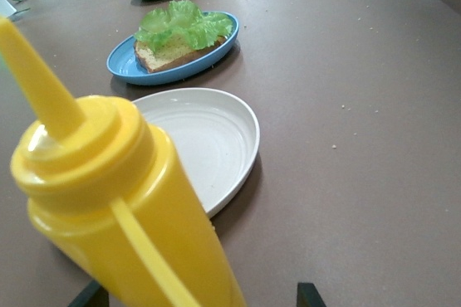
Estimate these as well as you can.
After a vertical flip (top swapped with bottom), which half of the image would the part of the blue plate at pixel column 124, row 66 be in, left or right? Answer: left
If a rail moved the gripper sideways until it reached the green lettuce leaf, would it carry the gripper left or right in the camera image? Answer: left
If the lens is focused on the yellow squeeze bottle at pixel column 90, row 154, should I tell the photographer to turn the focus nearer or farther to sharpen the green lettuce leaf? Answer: farther
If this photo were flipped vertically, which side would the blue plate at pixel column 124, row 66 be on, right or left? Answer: left
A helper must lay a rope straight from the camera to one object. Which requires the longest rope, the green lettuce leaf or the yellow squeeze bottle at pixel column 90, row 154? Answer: the green lettuce leaf
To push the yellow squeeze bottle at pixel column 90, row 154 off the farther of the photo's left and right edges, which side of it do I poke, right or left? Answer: left
